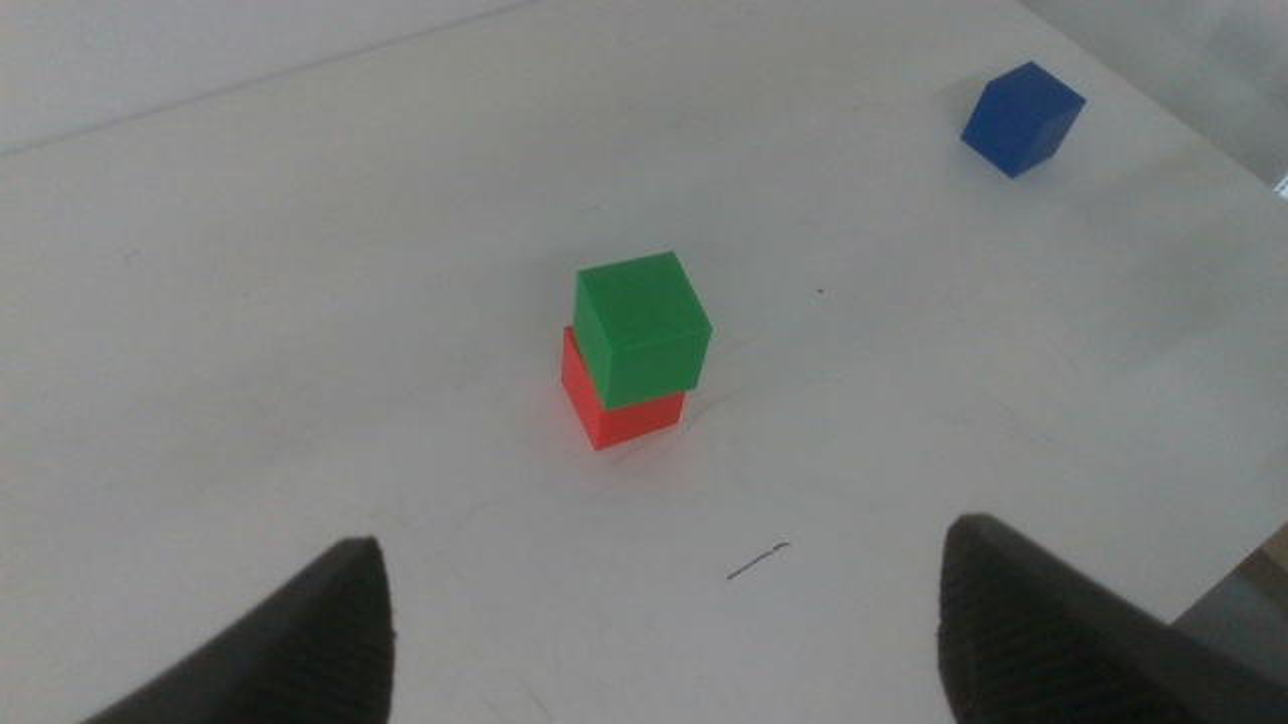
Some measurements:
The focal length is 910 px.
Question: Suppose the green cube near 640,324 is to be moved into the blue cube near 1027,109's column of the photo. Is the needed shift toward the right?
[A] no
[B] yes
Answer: B

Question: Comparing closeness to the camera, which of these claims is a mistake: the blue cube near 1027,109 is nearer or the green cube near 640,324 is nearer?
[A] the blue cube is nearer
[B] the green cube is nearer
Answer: A

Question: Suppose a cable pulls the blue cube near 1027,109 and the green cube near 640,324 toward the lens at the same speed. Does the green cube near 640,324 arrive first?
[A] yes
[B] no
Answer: A

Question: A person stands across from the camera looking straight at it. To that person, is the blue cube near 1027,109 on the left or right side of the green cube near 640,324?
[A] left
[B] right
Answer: A

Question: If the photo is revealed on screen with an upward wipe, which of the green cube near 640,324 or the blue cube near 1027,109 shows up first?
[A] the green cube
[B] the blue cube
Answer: A

